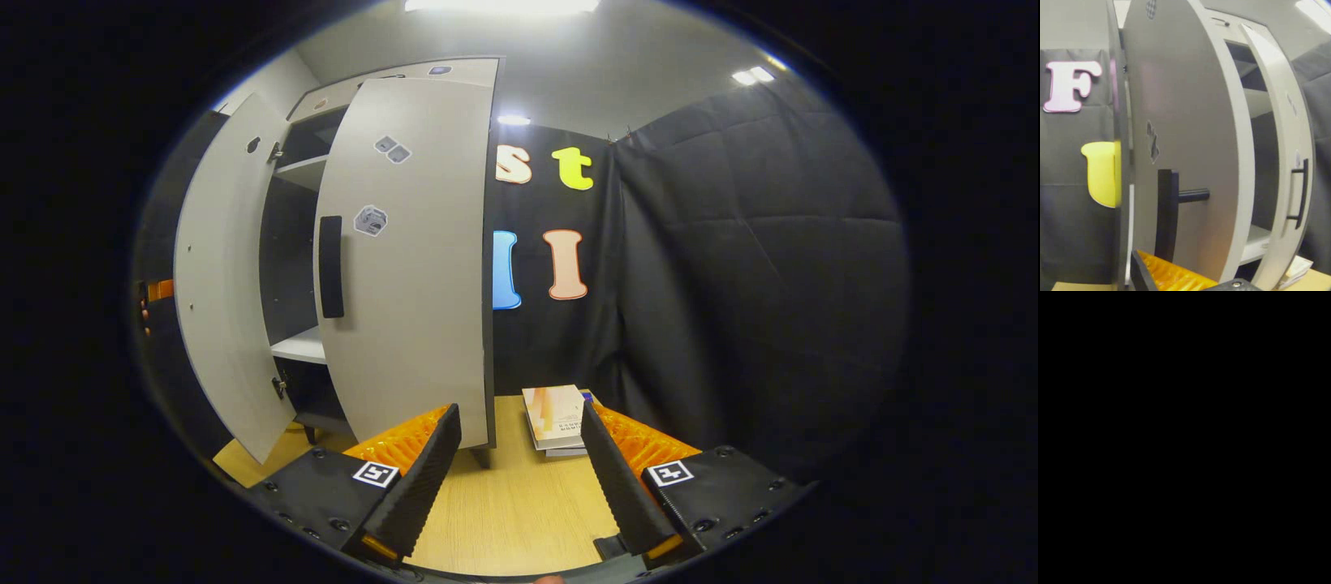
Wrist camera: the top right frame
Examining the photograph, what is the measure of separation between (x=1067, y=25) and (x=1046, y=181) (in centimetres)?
286.9

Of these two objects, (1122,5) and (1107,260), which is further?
(1107,260)

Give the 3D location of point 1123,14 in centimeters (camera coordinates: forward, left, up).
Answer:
(42.5, 11.0, 39.0)

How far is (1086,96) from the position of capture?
3.057 feet

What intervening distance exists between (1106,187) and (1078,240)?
12.01 inches

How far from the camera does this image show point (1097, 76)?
100.8cm

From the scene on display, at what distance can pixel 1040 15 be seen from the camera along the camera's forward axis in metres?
1.831

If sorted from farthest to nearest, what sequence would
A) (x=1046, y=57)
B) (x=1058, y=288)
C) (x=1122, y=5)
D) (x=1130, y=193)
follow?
1. (x=1046, y=57)
2. (x=1058, y=288)
3. (x=1122, y=5)
4. (x=1130, y=193)

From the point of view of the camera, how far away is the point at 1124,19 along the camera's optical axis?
0.421 m

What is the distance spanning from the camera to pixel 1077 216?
737mm

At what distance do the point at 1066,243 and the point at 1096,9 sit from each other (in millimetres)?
3027

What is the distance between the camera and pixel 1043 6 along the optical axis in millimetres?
1695

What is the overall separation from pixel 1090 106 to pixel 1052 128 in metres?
0.238

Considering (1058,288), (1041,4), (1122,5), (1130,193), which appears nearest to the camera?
(1130,193)

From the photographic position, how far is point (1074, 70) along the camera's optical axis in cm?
94.7

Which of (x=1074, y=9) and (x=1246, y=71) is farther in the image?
(x=1074, y=9)

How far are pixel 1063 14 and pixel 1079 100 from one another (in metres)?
2.361

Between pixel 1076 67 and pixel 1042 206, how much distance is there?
2.879ft

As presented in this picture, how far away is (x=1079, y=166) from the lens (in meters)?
0.802

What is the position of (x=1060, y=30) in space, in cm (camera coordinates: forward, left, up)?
(225.0, 161.6, 208.7)

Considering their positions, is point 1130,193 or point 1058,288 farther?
point 1058,288

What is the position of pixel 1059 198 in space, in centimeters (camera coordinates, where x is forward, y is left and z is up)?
(71.7, 51.8, -26.4)

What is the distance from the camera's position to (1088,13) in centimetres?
209.2
